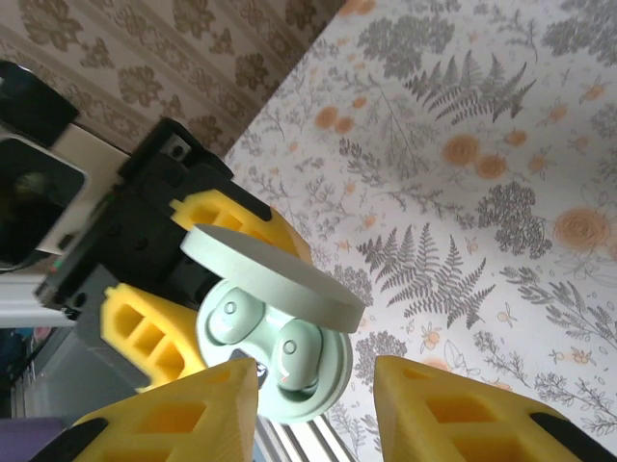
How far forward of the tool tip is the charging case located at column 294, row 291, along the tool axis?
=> approx. 0.005 m
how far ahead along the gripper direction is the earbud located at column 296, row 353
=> approx. 0.018 m
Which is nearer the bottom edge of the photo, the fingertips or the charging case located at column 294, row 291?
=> the fingertips
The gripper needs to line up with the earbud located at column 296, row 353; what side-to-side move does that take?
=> 0.006 m to the left
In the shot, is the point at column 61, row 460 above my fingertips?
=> no
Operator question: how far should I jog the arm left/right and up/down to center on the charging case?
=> 0.005 m to the left, then 0.021 m up
